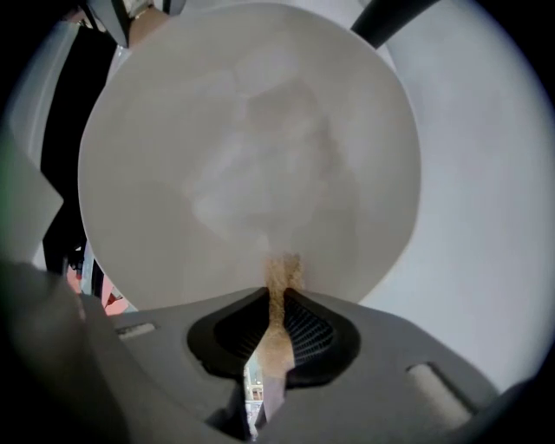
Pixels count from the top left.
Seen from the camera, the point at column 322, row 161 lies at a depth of 12 centimetres.
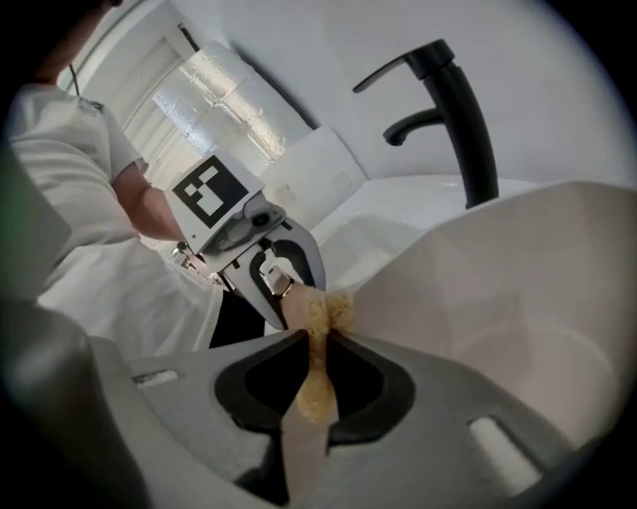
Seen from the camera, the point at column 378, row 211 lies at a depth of 28 centimetres.
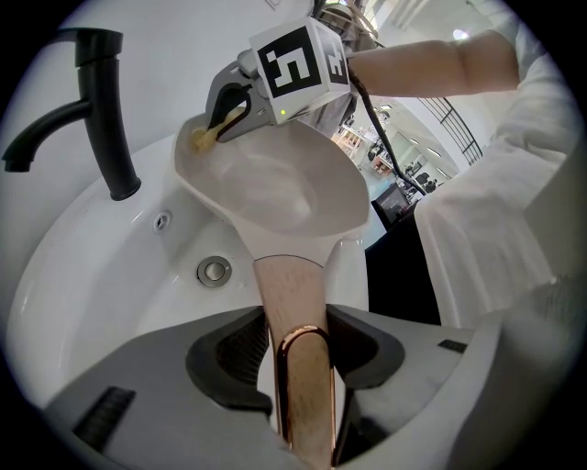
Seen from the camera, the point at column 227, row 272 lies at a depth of 23 centimetres.
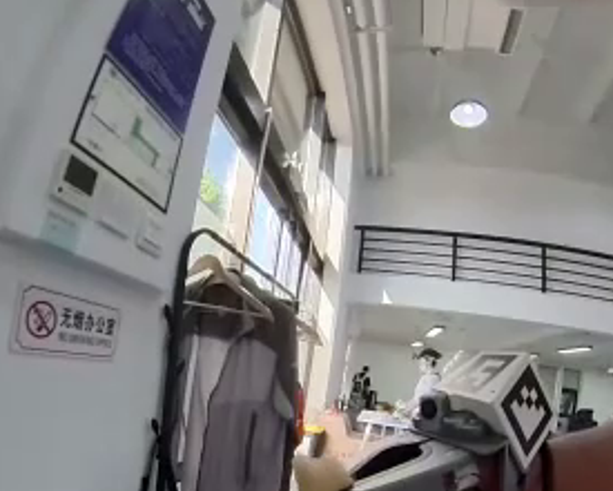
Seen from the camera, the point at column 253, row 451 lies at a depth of 86 centimetres.
